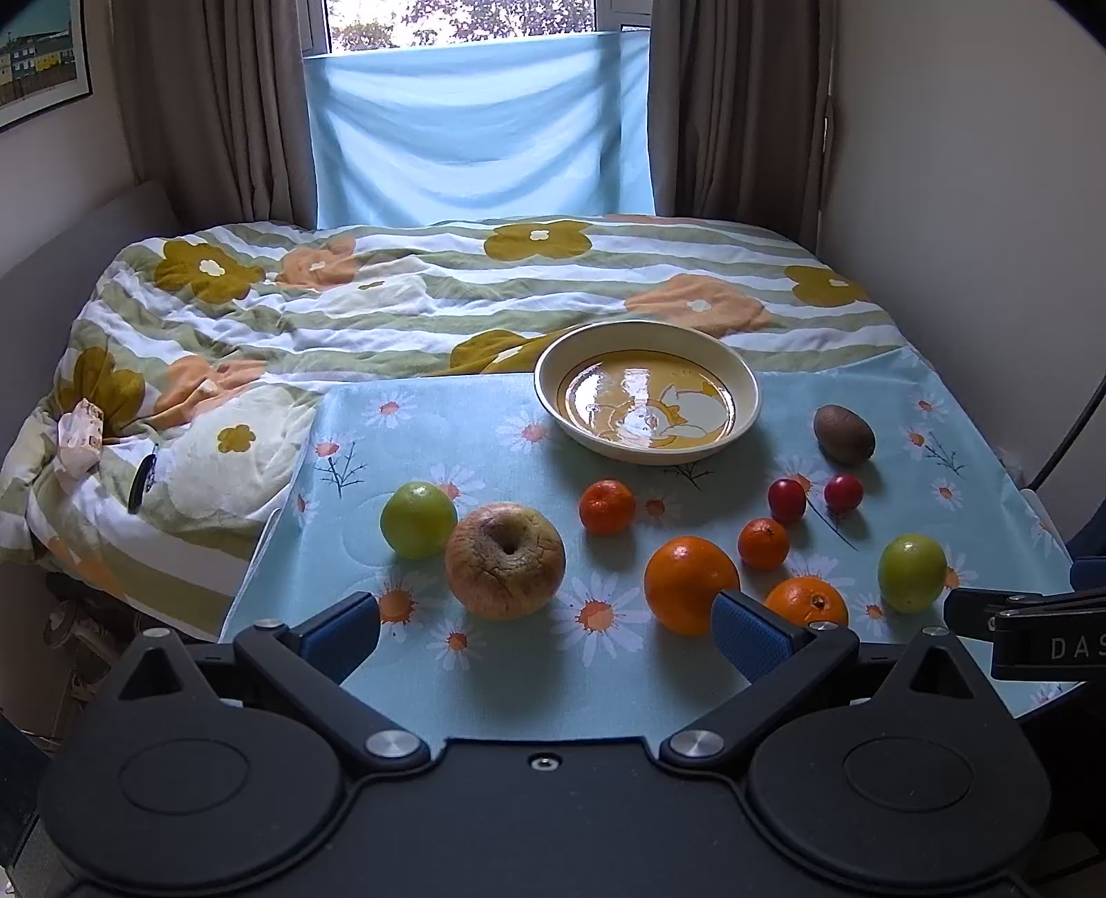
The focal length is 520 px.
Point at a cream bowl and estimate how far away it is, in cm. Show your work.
Pixel: (589, 341)
Opposite edges: (534, 373), (759, 411)
Size in pixels = √((759 - 534)² + (411 - 373)²) = 228 px
Real size ≈ 19.5 cm
Depth = focal length × real size / size in pixels = 520 × 19.5 / 228 = 44.5 cm
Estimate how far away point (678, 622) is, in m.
0.280
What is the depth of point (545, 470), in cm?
40.6
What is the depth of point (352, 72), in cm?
115.3
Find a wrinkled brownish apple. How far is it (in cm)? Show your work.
Pixel: (504, 556)
Opposite edges: (444, 561), (565, 561)
Size in pixels = 565 - 444 = 121 px
Real size ≈ 6.9 cm
Depth = focal length × real size / size in pixels = 520 × 6.9 / 121 = 29.7 cm
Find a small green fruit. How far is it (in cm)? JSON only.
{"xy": [912, 562], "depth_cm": 27.4}
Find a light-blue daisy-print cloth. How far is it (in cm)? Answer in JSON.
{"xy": [585, 669], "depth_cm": 29.2}
